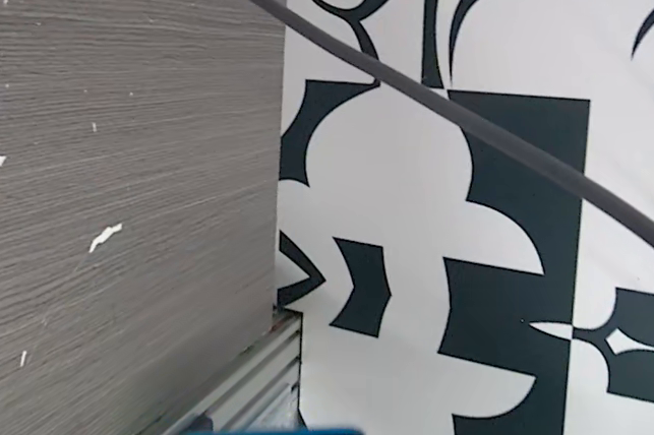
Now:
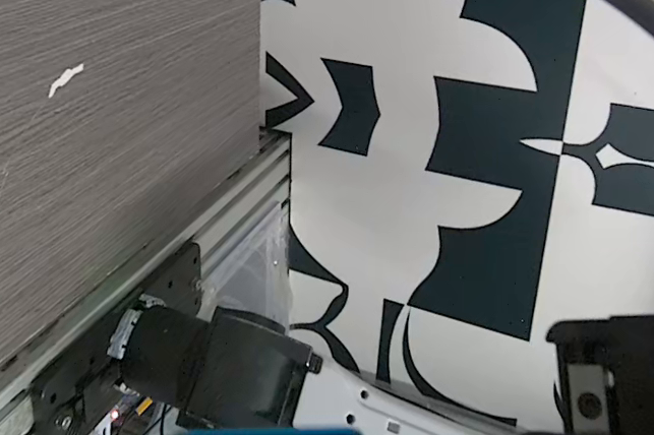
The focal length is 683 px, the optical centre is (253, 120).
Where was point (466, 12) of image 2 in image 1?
[471, 196]
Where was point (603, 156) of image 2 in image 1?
[613, 341]
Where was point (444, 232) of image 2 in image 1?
[459, 421]
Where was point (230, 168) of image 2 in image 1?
[243, 344]
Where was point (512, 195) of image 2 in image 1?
[526, 382]
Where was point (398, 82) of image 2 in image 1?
[407, 263]
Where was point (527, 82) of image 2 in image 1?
[533, 265]
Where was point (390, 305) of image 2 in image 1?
out of view
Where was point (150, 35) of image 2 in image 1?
[180, 202]
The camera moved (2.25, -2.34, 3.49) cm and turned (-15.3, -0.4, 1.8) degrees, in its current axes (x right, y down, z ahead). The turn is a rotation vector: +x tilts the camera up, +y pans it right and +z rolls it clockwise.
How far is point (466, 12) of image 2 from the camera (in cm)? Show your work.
Match in image 1: (471, 196)
Lens distortion: small, but non-square pixels can throw off triangulation
Depth ≈ 66.6 cm
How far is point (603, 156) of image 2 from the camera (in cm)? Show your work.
Match in image 1: (613, 341)
Lens distortion: small, but non-square pixels can throw off triangulation
Depth ≈ 64.7 cm
